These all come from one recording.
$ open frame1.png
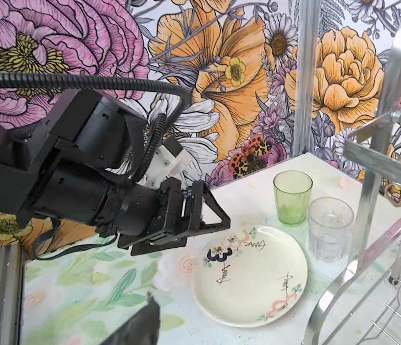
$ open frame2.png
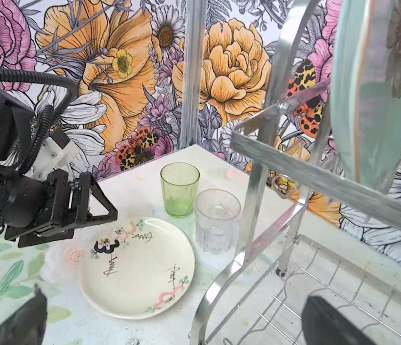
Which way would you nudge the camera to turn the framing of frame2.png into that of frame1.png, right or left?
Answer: Left.
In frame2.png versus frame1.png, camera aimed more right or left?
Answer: Right.
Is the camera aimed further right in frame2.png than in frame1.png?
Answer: Yes.
